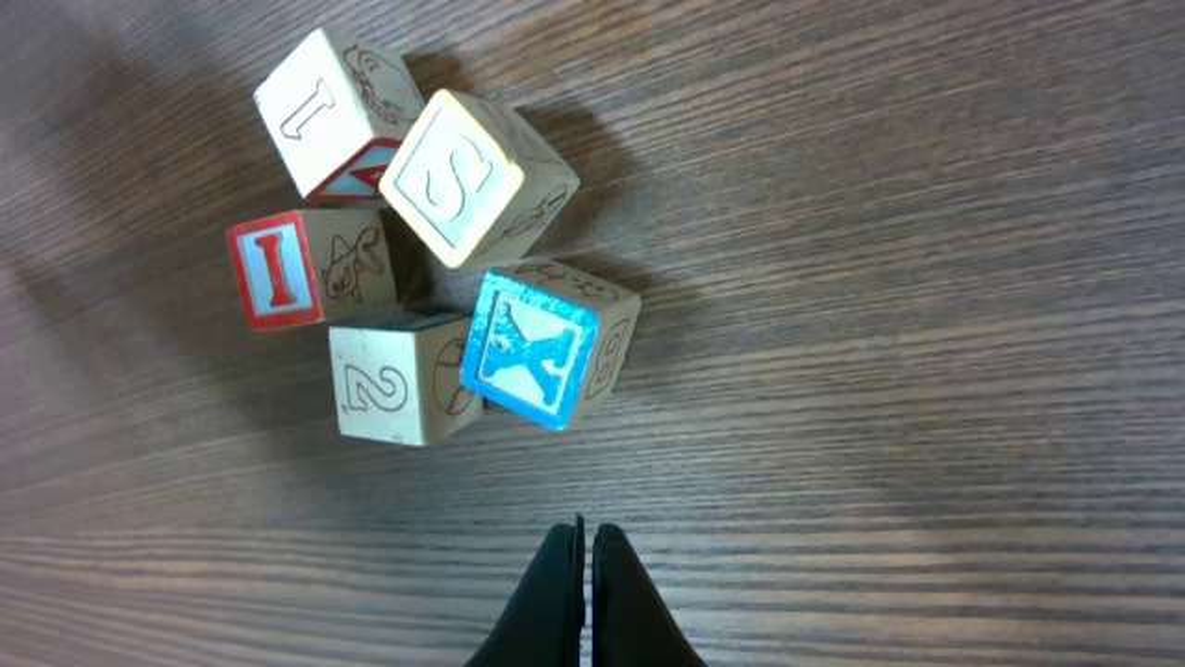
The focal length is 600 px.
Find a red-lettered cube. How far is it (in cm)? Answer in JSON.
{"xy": [280, 269], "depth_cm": 16.0}
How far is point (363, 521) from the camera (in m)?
0.209
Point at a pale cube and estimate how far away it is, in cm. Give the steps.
Pixel: (324, 100)
Endpoints: (295, 184), (366, 46)
Apparent span = √((366 - 295)² + (184 - 46)²) = 155 px
Real span ≈ 3.9 cm
Distance = focal length · real span / apparent span = 600 · 3.9 / 155 = 15.1 cm
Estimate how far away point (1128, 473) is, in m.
0.121
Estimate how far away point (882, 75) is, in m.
0.124
